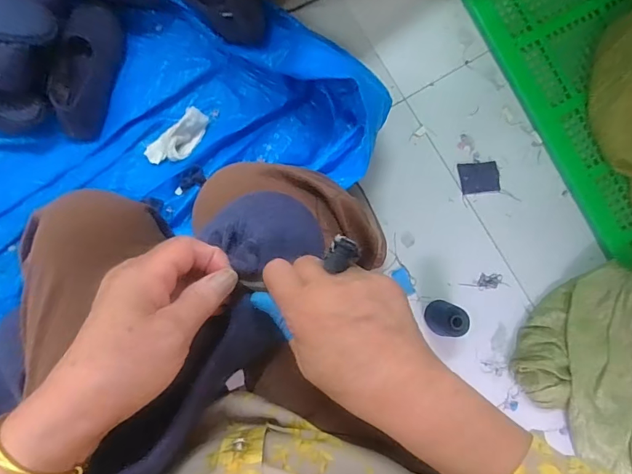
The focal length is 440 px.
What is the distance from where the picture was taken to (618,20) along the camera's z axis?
87.4cm

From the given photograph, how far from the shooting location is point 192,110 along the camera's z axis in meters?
0.842

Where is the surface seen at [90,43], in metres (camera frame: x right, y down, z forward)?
(-0.414, -0.355, 0.860)

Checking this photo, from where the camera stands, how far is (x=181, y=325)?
0.829 ft

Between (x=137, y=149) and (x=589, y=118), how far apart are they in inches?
35.21

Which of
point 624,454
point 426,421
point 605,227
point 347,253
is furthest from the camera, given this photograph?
point 605,227

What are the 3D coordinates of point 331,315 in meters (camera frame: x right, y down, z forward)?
(0.010, 0.049, 0.267)

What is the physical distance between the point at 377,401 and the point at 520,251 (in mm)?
707

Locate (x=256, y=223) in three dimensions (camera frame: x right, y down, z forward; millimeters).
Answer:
(-44, -9, 334)

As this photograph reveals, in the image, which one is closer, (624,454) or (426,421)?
(426,421)

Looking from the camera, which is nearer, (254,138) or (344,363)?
(344,363)

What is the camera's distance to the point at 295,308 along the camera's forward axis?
0.274 meters

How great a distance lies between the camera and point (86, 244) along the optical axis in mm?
379

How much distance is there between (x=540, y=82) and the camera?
2.927 ft

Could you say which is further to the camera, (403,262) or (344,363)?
(403,262)

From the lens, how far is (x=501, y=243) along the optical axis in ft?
2.809

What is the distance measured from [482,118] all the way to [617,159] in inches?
10.68

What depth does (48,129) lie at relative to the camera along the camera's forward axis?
2.814ft

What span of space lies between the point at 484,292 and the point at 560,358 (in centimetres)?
18.2

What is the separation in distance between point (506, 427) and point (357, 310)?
0.116 meters

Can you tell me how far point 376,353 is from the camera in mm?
261

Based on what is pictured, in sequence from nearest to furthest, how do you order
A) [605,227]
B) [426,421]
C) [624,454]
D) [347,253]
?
[426,421]
[347,253]
[624,454]
[605,227]

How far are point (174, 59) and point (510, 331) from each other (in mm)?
846
